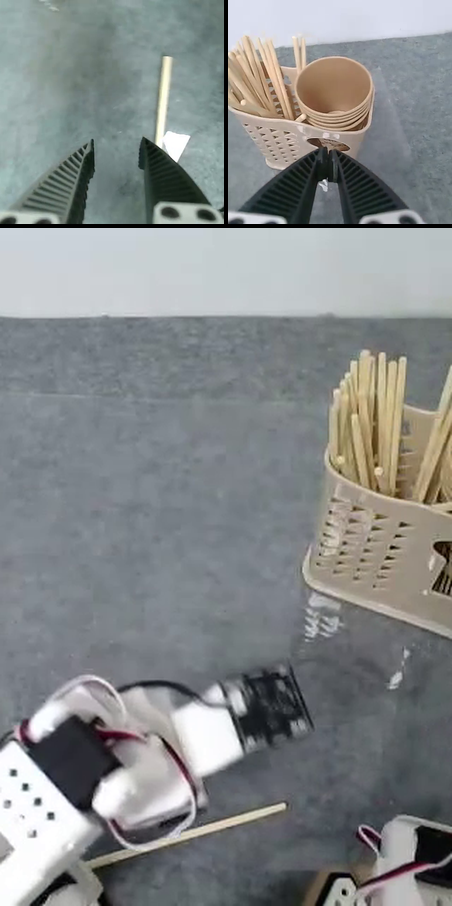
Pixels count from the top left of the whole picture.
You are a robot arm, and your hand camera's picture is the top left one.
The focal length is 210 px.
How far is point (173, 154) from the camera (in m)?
0.181
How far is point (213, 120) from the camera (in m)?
0.173
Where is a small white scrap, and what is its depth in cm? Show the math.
Pixel: (176, 144)
Edges: (163, 139), (184, 149)
Size in the image = sqrt((184 - 163)**2 + (149 - 139)**2) = 23 px
Actual size ~ 1.9 cm
Distance = focal length * actual size / size in the image = 210 * 1.9 / 23 = 17.3 cm
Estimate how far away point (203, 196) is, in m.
0.082
